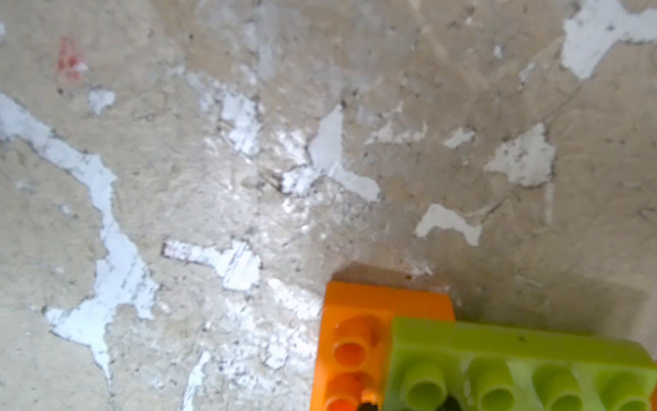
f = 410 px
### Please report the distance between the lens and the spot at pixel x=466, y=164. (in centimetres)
Its depth is about 8.9 centimetres.

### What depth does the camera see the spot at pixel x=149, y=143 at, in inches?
I'd estimate 3.9 inches.

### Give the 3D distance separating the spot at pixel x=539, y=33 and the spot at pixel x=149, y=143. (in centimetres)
Around 8.6 centimetres.

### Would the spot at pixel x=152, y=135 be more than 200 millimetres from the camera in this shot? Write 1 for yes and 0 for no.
0

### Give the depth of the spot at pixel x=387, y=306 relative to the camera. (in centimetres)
About 9.7 centimetres from the camera.

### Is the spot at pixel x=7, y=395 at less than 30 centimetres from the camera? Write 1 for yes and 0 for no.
1

